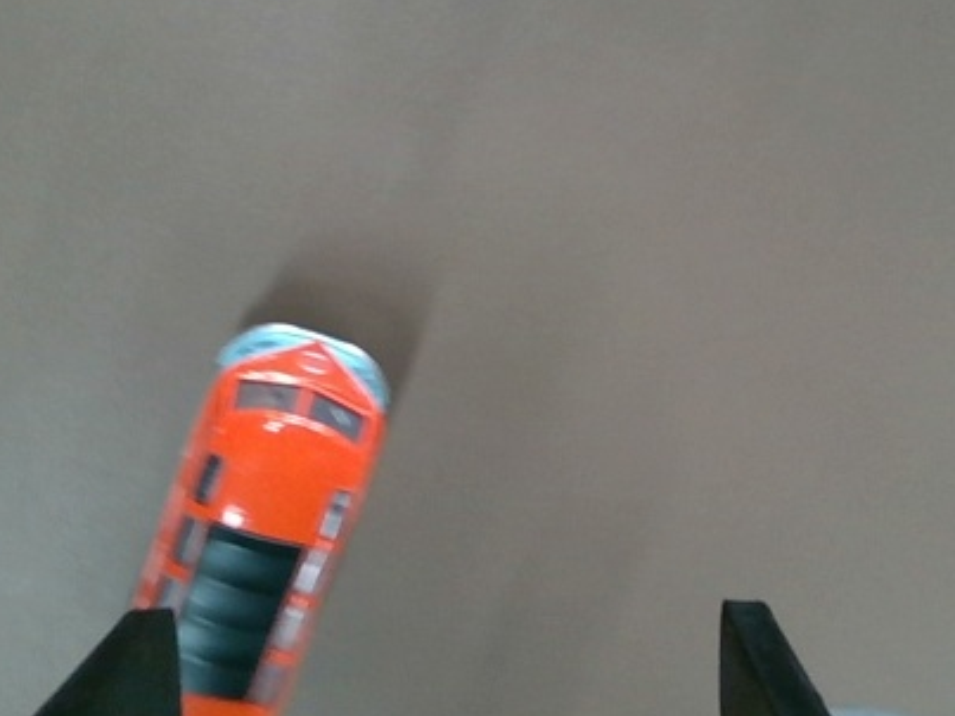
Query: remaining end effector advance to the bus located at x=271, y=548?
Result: 0.075 m.
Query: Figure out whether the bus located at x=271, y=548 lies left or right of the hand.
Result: Left.
